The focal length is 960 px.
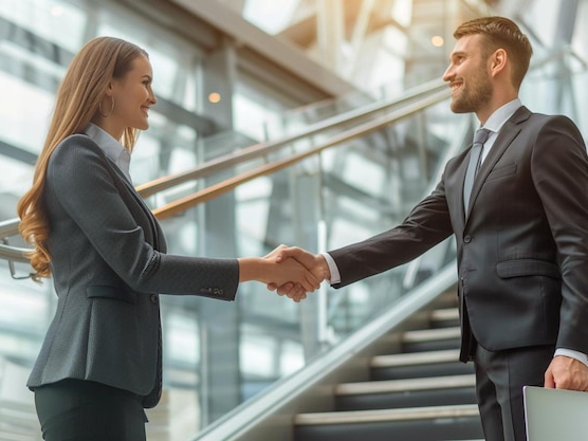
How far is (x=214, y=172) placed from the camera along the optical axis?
420 cm

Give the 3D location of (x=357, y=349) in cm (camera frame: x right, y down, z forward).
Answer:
(32, 65, 486)

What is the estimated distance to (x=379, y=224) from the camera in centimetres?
645

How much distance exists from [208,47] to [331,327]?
4.03 metres

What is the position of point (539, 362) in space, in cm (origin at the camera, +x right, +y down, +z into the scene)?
(55, 31, 214)

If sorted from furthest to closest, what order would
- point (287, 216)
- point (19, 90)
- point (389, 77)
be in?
point (389, 77) > point (19, 90) > point (287, 216)

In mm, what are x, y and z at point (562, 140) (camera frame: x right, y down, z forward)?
(637, -191, 2292)

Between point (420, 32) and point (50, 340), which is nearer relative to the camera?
point (50, 340)

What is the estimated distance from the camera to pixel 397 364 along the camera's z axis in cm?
478

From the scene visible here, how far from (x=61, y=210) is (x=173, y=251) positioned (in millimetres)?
2356

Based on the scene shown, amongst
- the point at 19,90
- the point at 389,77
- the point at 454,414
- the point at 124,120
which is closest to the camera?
the point at 124,120

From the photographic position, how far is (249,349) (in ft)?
15.2

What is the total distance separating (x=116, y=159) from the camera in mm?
2193

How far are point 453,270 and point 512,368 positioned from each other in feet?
14.1

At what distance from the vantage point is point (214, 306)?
4.44 metres

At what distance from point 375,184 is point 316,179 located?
1419mm

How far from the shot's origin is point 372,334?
5.11 meters

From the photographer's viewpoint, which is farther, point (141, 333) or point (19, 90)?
point (19, 90)

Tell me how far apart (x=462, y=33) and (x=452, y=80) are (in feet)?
0.47

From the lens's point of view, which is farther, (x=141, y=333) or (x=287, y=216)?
(x=287, y=216)

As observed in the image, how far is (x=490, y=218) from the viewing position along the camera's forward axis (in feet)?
7.60

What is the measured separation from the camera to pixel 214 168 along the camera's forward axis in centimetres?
407

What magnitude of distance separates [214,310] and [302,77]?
5.50 metres
